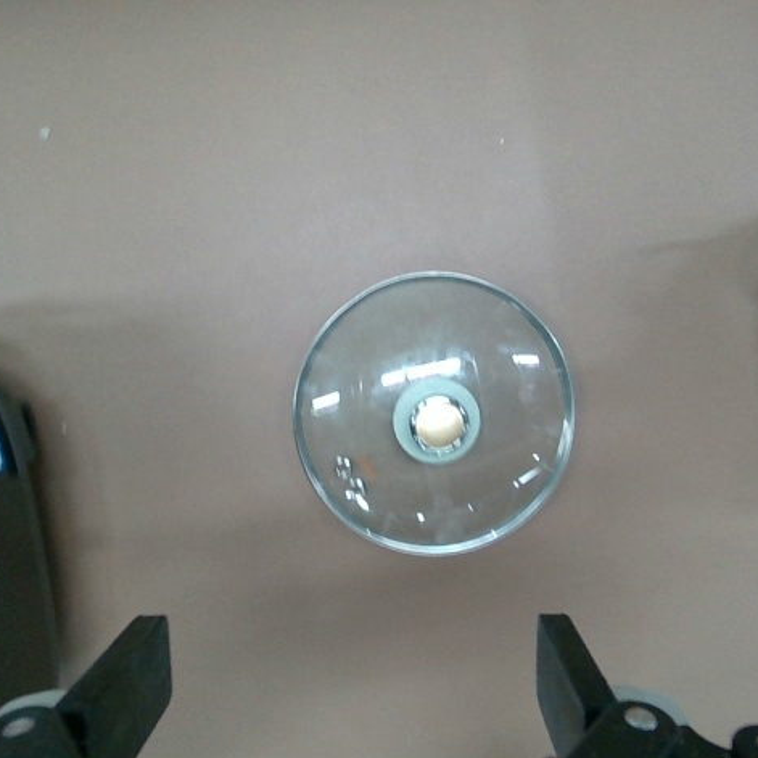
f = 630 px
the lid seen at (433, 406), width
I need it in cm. Close to 23.8 cm.
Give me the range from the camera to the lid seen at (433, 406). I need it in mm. Estimated at 497 mm.
